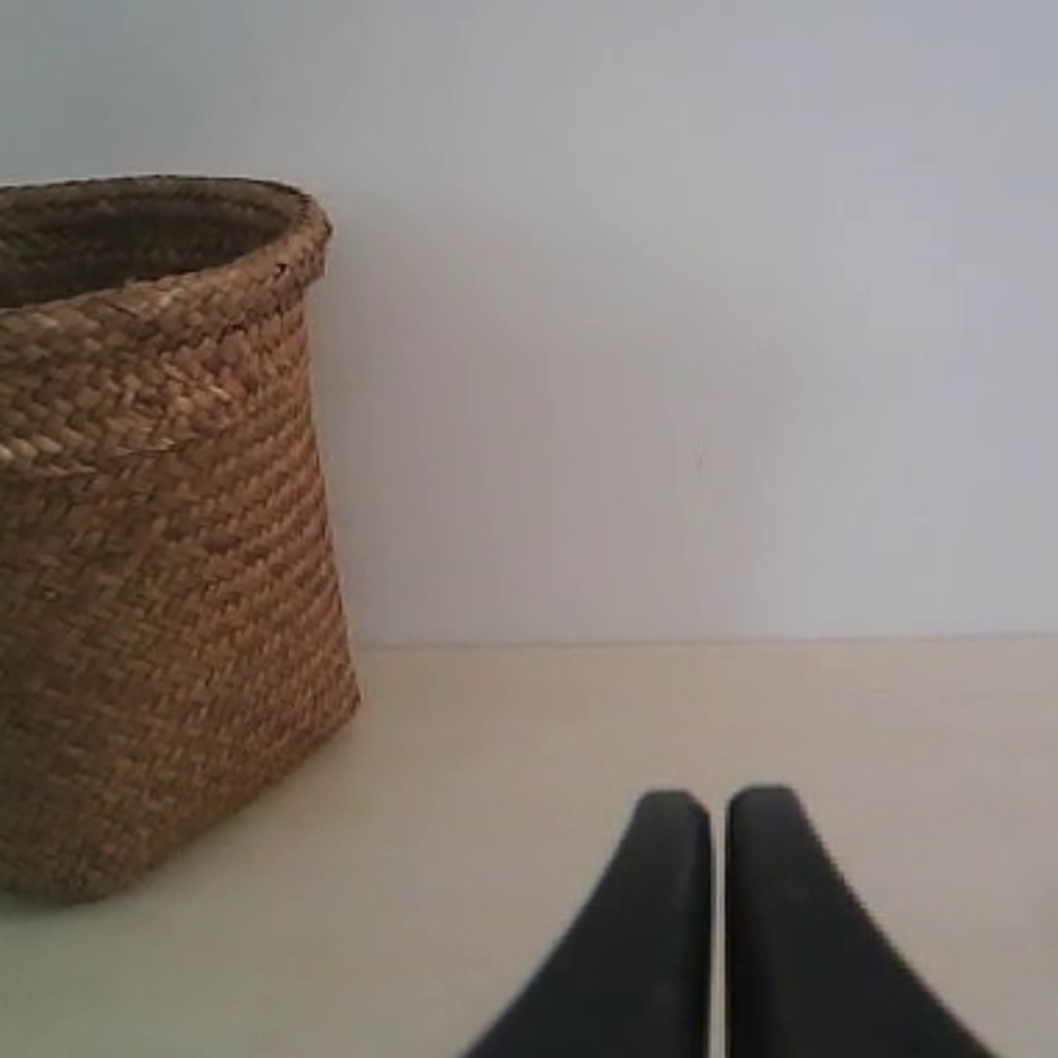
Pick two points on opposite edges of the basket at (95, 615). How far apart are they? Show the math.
Real size ≈ 30.6 cm
Edge pixels: (101, 181), (101, 895)
Size in the image = 895 - 181 = 714 px
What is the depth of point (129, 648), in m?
0.49
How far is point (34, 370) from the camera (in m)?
0.43
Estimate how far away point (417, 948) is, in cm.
49.5
